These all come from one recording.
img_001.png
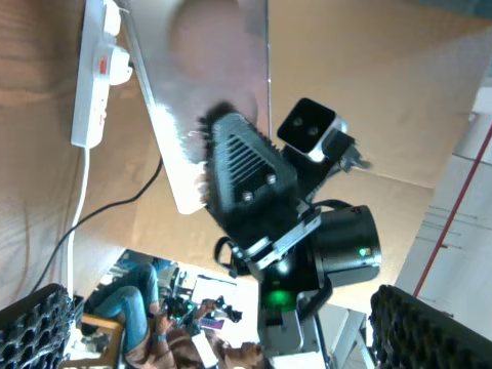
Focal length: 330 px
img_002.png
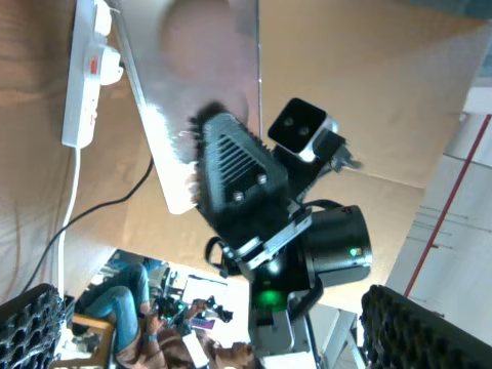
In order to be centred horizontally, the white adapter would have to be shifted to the right.
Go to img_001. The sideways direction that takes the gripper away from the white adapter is right.
